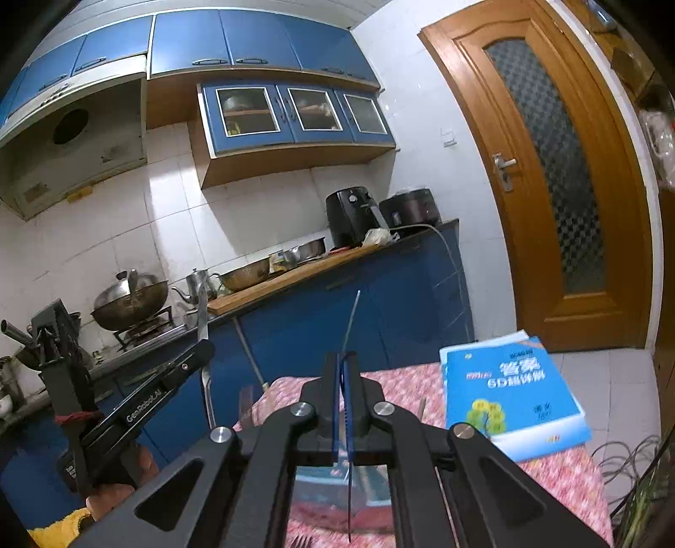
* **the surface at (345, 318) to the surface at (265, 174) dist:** 0.869 m
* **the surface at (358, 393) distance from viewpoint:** 0.084 m
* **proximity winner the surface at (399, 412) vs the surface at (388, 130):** the surface at (399, 412)
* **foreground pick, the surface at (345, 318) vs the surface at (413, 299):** the surface at (345, 318)
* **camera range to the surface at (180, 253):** 0.966 m
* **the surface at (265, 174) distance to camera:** 1.193 m
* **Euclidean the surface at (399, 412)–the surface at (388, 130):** 1.659 m
